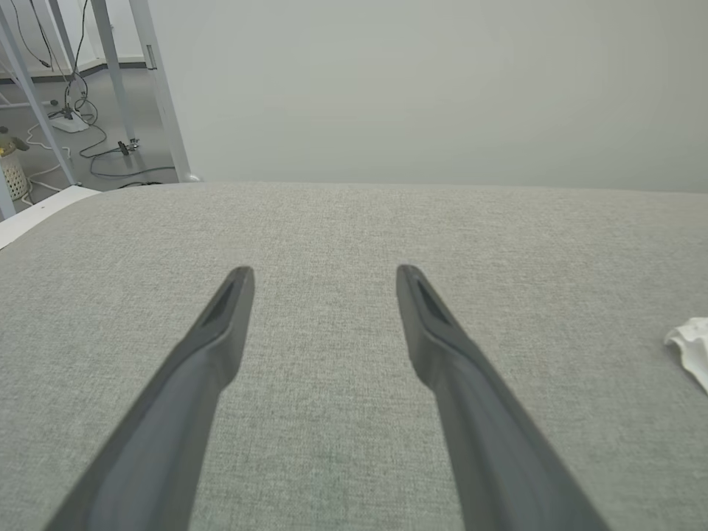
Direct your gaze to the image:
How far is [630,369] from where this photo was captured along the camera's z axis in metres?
0.19

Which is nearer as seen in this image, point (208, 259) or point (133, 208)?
point (208, 259)

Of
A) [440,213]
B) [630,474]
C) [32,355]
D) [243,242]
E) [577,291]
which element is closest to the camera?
[630,474]

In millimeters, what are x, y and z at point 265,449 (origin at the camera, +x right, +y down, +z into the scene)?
(-38, 79, 153)

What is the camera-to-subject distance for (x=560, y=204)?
1.087 feet

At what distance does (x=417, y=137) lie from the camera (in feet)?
1.79

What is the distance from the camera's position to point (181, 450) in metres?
0.06

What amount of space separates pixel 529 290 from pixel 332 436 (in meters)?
0.15

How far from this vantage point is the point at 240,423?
6.29 inches

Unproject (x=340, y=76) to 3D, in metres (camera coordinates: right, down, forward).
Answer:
(-0.019, -0.266, 0.495)

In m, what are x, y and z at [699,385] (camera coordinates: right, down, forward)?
(0.164, 0.057, 0.185)

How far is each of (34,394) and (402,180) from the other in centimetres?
53.1

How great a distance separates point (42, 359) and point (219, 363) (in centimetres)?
18.3

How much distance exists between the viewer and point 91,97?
1843 mm

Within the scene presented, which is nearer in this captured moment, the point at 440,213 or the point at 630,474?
the point at 630,474

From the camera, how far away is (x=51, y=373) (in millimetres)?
174

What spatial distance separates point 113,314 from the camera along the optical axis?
0.21 metres

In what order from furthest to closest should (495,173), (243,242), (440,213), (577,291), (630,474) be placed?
1. (495,173)
2. (440,213)
3. (243,242)
4. (577,291)
5. (630,474)

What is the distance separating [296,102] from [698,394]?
51.7 centimetres

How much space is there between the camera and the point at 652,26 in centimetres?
44.2

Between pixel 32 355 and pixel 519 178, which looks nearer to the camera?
pixel 32 355

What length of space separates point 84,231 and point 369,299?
0.26 metres

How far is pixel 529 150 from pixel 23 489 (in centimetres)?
63.1
